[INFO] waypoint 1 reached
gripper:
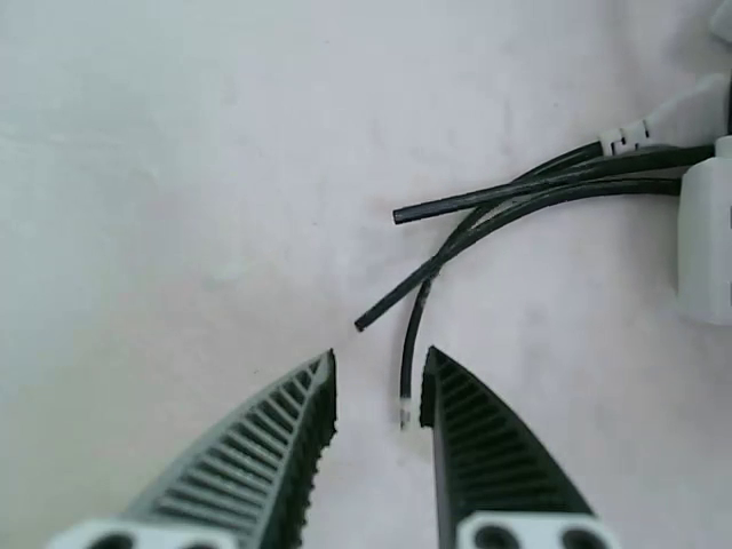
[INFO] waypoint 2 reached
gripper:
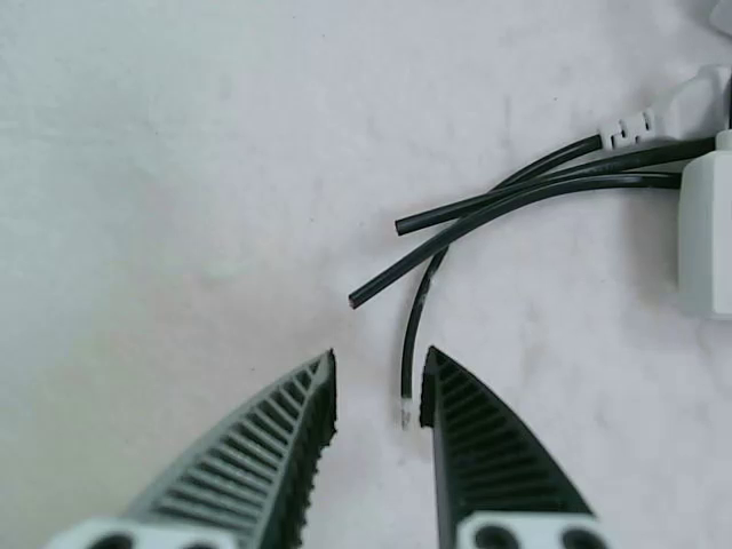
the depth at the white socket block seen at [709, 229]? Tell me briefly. Somewhere near 15 centimeters.
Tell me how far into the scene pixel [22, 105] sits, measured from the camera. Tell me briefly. About 21 centimeters.
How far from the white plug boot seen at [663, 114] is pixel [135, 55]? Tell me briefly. They're about 19 centimeters apart.
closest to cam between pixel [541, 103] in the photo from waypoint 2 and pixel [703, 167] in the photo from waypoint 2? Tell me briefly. That would be pixel [703, 167] in the photo from waypoint 2.
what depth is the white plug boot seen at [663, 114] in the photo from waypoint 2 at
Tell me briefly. Close to 16 centimeters.
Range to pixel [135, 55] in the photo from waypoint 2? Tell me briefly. That's 21 centimeters.
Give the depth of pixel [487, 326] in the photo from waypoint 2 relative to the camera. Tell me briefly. Approximately 17 centimeters.
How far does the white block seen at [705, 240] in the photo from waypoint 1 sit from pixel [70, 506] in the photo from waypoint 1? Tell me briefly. 23 centimeters or so.
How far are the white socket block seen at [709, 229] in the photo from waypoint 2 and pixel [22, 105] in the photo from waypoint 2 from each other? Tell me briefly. Roughly 25 centimeters.
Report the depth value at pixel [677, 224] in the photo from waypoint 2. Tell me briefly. Maybe 16 centimeters.
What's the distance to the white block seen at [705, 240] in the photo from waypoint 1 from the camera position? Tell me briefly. Somewhere near 15 centimeters.
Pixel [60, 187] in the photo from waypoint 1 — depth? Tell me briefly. Somewhere near 21 centimeters.
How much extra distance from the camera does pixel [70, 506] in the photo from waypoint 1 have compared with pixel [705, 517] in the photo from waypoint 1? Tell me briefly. Pixel [70, 506] in the photo from waypoint 1 is farther by 3 centimeters.
